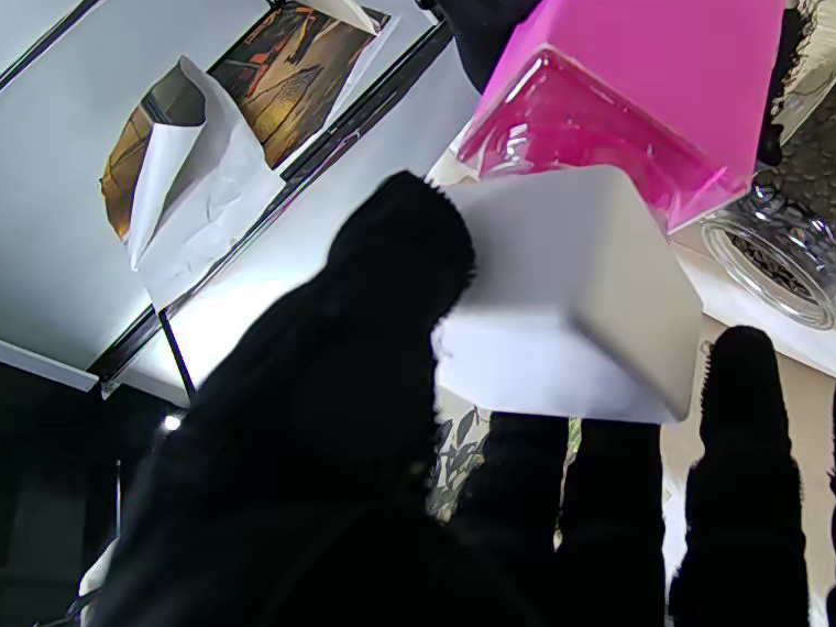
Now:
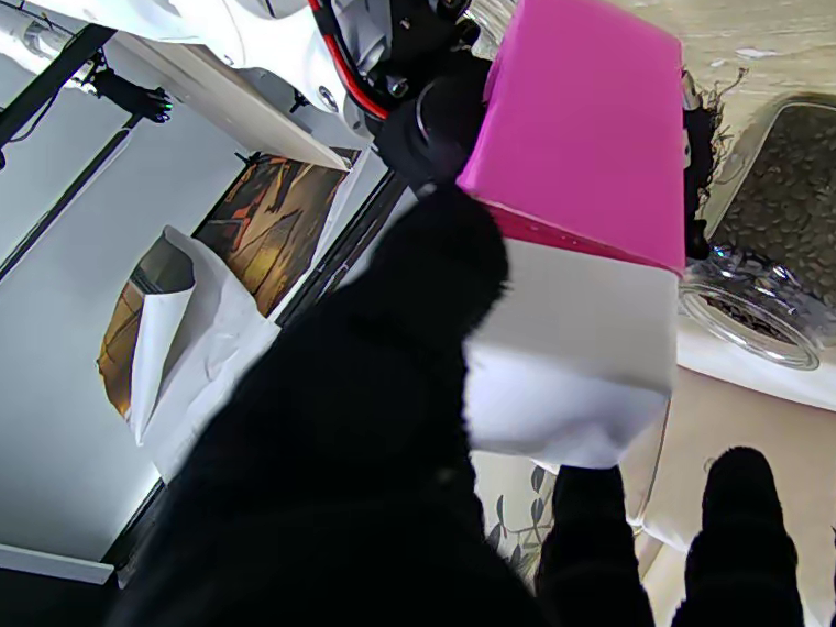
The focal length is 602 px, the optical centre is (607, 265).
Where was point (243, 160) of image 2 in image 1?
[268, 2]
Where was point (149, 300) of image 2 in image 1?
[157, 129]
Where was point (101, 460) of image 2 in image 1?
[95, 277]
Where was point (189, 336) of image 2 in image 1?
[194, 173]
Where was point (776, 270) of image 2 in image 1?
[815, 223]
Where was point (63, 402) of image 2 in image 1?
[62, 214]
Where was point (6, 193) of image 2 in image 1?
out of view
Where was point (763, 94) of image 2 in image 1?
out of view
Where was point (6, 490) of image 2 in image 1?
out of view
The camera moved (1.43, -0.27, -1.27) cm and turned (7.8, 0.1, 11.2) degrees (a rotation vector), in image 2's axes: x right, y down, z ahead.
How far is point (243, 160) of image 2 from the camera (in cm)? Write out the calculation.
Match in image 1: (268, 2)
Lens distortion: small
Without the rotation = (268, 2) rotated by (-7.8, -0.1, -11.2) degrees = (245, 161)
Disparity in x = 245 - 243 = 2 px, too small to triangulate
Depth by eye ≈ 245.7 cm
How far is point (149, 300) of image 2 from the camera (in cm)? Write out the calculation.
Match in image 1: (157, 129)
Lens distortion: small
Without the rotation = (157, 129) rotated by (-7.8, -0.1, -11.2) degrees = (151, 301)
Disparity in x = 151 - 149 = 2 px, too small to triangulate
Depth by eye ≈ 185.8 cm
